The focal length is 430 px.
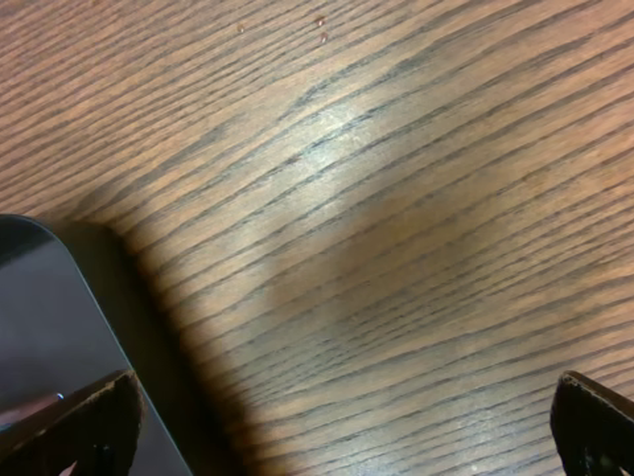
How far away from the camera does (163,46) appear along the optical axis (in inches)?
7.08

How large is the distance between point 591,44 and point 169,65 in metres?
0.17

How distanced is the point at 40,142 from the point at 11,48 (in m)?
0.04

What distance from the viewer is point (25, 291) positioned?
200 mm

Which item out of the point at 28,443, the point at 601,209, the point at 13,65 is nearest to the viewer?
the point at 28,443

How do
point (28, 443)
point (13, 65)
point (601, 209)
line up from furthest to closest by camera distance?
point (13, 65), point (601, 209), point (28, 443)

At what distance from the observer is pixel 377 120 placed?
173 mm

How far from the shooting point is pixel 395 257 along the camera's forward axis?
7.09 inches

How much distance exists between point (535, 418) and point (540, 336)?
38mm

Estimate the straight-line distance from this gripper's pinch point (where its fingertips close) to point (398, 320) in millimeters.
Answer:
94

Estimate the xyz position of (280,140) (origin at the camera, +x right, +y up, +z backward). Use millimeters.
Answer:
(-15, 40, -179)

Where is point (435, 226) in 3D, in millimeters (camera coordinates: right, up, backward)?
(50, 5, -176)

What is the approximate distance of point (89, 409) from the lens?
0.267 ft

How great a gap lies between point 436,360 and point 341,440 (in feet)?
0.19

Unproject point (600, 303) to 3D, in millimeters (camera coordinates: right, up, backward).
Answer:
(120, -28, -172)

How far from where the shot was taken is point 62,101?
188mm

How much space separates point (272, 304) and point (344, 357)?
39 millimetres

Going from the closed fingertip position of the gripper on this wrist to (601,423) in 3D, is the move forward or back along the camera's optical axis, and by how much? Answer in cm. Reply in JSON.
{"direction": "back", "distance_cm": 2.2}

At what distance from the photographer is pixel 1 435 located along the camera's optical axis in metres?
0.07

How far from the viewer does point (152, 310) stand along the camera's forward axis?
19.3 cm

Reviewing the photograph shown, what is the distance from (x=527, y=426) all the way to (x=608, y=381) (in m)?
0.04

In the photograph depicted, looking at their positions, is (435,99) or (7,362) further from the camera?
(7,362)

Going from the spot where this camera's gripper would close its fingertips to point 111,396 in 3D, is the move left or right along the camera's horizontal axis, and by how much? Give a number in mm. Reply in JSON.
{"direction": "left", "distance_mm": 47}

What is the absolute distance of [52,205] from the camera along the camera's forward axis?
0.641 feet

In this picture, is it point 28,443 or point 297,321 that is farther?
point 297,321

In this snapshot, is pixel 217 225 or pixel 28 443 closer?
pixel 28 443

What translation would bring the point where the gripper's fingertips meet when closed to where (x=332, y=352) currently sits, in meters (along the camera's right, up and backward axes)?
(0.001, -0.016, -0.095)
